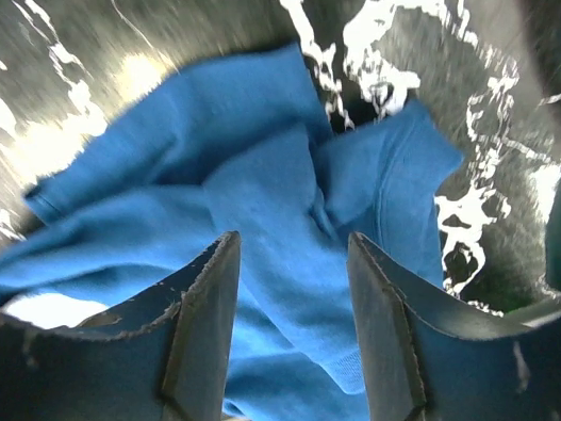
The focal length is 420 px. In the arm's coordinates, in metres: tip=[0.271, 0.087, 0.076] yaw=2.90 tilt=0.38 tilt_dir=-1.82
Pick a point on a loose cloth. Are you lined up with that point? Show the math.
Loose cloth: at (271, 195)
Where the gripper would land: (292, 200)
Offset right in the image ~ -0.008 m
Offset up in the image ~ 0.001 m
Image right, in the arm's axes = (cos(yaw), sin(yaw)) = (cos(2.90), sin(2.90)) = (-0.971, 0.239)
Image up, in the arm's axes = (-sin(yaw), cos(yaw)) = (-0.239, -0.971)
Move = offset right * image right + offset up * image up = -0.008 * (-0.971, 0.239) + 0.001 * (-0.239, -0.971) = (0.008, -0.003) m
New position = tip + move = (0.271, 0.087) + (0.008, -0.003) = (0.279, 0.084) m
Distance to move = sqrt(0.008**2 + (-0.003)**2) = 0.009 m
Lined up (within 0.02 m)? 0.009 < 0.02, so yes
